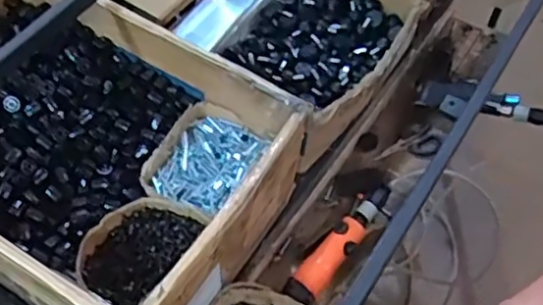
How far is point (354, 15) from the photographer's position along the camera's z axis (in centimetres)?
107.8

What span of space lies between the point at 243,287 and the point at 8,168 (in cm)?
34.7

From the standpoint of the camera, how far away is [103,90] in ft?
3.04

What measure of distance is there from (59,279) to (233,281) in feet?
0.75

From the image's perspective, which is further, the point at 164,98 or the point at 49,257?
the point at 164,98

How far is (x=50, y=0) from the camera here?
97.1cm

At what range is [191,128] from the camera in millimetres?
919

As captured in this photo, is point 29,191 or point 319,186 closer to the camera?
point 29,191

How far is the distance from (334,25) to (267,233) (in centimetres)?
36.9

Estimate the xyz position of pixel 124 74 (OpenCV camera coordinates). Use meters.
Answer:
(-0.210, -0.112, 0.937)

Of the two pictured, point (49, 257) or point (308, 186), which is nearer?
point (49, 257)

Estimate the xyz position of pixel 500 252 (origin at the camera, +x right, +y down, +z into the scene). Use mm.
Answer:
(589, 258, 1738)

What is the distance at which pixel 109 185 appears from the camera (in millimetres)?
884

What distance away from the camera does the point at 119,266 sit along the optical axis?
0.80m

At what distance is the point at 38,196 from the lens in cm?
84.9

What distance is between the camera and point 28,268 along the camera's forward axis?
656 millimetres

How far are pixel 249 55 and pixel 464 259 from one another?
0.99 meters

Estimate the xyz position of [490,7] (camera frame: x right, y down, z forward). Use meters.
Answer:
(0.370, -0.246, 1.126)

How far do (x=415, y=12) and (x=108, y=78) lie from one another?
1.489 feet

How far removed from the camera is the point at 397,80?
1.06 metres

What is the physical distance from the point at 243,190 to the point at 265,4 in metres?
0.45

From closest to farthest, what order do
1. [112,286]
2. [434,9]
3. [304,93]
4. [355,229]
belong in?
1. [112,286]
2. [355,229]
3. [304,93]
4. [434,9]

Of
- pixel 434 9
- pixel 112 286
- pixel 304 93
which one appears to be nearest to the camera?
pixel 112 286
